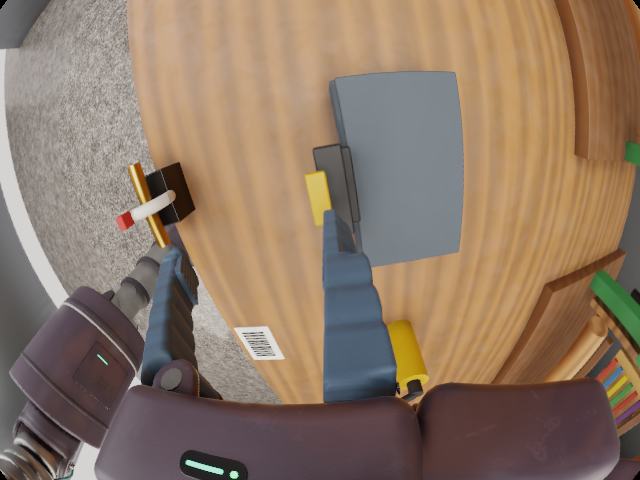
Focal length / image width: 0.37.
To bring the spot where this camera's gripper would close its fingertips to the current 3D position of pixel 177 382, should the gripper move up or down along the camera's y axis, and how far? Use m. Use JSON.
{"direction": "down", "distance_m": 0.062}

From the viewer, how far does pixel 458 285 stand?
395 mm

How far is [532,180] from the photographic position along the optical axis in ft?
0.952

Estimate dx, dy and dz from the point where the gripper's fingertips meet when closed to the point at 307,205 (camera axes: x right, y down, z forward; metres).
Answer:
(-0.022, -0.041, 0.137)

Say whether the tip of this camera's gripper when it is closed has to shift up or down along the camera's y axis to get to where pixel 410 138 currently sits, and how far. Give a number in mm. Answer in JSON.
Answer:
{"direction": "up", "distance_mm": 95}

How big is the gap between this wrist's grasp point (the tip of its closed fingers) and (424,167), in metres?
0.131

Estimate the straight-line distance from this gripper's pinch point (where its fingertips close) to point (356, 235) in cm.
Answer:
9.8

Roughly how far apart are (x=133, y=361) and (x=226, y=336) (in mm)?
1347

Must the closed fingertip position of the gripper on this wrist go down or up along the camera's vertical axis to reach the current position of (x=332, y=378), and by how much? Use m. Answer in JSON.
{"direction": "down", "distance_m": 0.047}

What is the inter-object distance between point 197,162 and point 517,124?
495 millimetres

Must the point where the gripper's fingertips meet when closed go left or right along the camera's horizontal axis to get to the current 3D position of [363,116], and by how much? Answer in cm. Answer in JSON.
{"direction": "right", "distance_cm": 3.7}

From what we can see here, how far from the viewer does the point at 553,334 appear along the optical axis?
453 millimetres

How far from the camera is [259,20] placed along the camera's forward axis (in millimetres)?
206

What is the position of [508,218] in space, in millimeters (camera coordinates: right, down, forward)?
(333, -38, 327)

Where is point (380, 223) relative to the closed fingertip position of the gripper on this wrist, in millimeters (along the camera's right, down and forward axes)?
(63, -11, 67)

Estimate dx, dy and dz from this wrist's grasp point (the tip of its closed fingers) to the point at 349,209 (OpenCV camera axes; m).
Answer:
(0.023, -0.021, 0.031)

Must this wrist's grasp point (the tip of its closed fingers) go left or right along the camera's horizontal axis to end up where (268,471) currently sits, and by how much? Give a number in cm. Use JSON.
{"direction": "left", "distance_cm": 1.6}

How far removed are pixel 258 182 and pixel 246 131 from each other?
0.240ft

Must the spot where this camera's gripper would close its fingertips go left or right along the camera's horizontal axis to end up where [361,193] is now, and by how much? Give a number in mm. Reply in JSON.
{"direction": "right", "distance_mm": 39}

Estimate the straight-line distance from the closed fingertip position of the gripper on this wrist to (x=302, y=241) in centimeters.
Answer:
16.7
